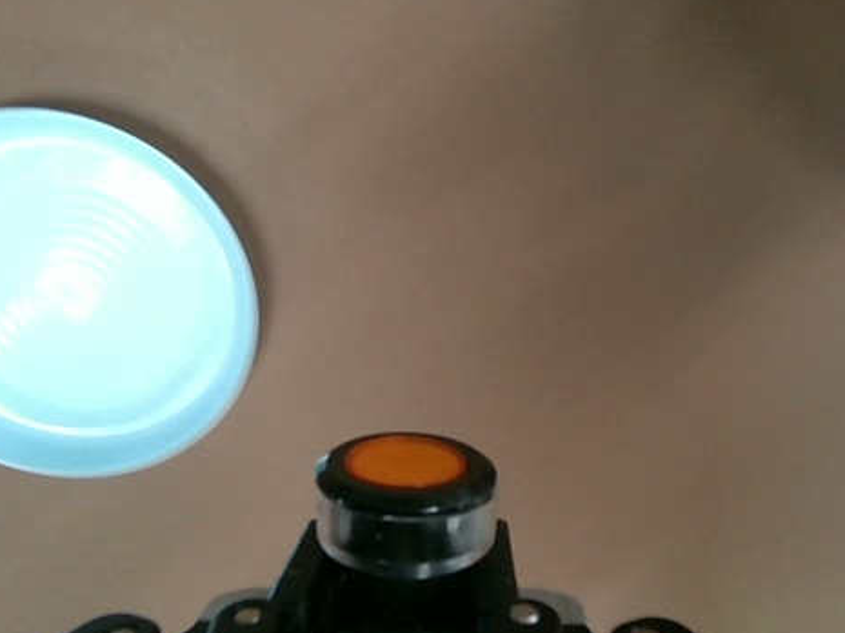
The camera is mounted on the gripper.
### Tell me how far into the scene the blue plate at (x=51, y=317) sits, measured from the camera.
13.7 inches from the camera.

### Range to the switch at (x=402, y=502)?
The camera is 5.0 inches from the switch at (x=402, y=502).

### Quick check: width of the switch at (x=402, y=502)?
Approximately 1.3 inches.

